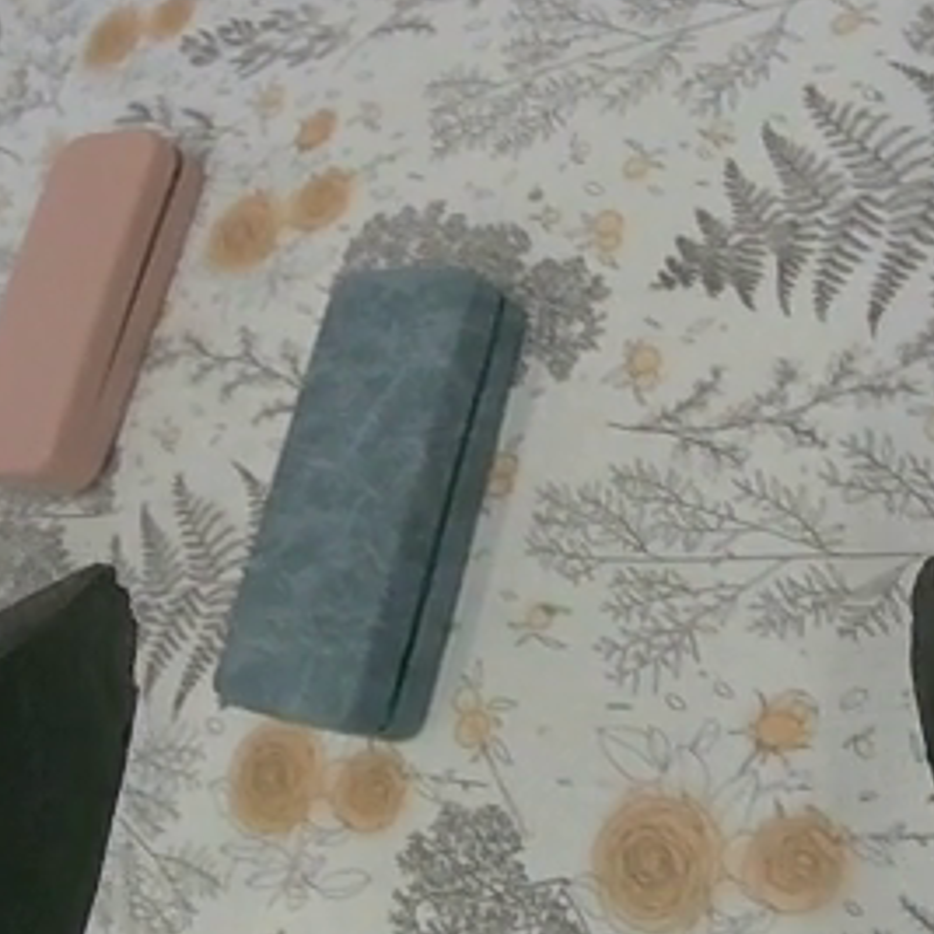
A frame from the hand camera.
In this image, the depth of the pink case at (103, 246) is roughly 585 millimeters.
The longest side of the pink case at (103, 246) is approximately 165 millimeters.
